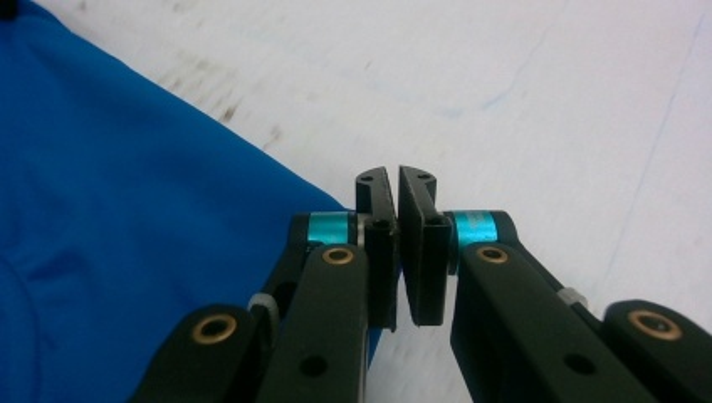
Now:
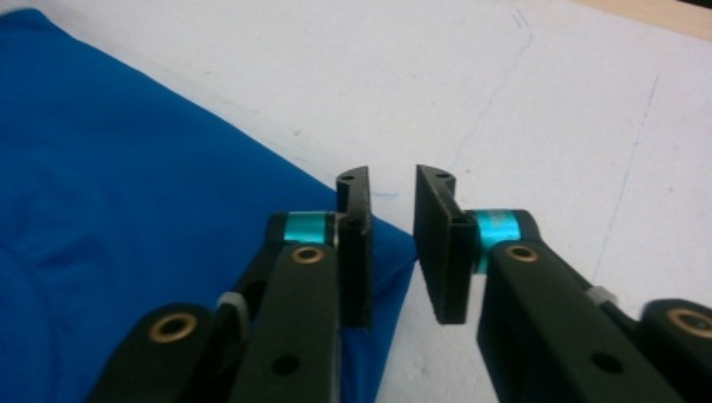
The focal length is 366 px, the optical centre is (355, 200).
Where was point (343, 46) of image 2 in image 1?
out of view
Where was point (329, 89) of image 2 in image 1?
[396, 29]
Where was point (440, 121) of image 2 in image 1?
[499, 53]
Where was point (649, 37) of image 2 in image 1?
out of view
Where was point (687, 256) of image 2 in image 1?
out of view
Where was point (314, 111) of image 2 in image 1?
[384, 46]
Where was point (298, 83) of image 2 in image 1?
[366, 24]
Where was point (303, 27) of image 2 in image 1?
out of view
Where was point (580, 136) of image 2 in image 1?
[630, 63]
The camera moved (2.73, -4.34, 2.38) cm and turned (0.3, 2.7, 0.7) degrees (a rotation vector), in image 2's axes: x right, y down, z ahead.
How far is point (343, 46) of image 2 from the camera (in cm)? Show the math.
In image 1: out of view, so can't triangulate
Depth ≈ 22.4 cm
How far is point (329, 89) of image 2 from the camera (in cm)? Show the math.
In image 1: (396, 29)
Lens distortion: small
With the camera's turn undone = (396, 29) rotated by (-0.3, -2.7, -0.7) degrees = (376, 32)
Shift in y = 32 - 89 = -57 px
Pixels from centre = 32 - 200 = -168 px
Depth = (focal length · move down - pixels from centre · move ahead) / shift = (366 · (-4.34) - (-168) · 2.38) / (-57) = (-1588.44 - (-399.84)) / (-57) = -1188.6 / (-57) = 20.9 cm
